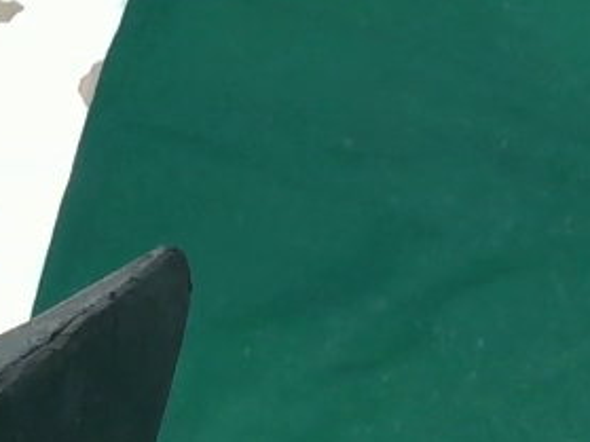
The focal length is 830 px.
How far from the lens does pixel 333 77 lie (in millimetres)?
273

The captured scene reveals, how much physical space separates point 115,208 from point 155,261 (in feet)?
0.49

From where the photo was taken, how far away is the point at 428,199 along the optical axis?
11.19 inches

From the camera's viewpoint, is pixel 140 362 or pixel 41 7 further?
pixel 41 7

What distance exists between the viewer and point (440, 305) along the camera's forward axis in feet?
0.97

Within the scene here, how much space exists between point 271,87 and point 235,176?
0.03m

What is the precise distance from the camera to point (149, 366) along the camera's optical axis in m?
0.14

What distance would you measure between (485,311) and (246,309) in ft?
0.28

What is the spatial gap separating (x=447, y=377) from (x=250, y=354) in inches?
2.78

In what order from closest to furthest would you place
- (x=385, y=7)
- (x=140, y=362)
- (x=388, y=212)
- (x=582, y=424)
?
(x=140, y=362) < (x=385, y=7) < (x=388, y=212) < (x=582, y=424)

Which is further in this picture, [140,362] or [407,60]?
[407,60]

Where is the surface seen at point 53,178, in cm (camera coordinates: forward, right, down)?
(28.7, -7.7, -1.5)

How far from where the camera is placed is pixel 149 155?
0.28 m

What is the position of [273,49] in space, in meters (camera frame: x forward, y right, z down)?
(0.271, -0.007, -0.056)

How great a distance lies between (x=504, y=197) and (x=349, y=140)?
2.28 inches

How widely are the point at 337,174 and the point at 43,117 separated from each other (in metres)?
0.10

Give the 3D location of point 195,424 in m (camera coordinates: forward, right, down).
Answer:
(0.310, -0.033, 0.070)

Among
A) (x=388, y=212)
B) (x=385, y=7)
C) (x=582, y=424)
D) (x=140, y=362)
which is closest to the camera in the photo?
(x=140, y=362)

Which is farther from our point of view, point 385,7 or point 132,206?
point 132,206

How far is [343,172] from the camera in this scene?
0.926ft

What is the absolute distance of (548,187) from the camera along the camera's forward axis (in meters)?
0.28

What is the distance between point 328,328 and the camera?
0.981ft

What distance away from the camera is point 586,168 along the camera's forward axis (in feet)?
0.92
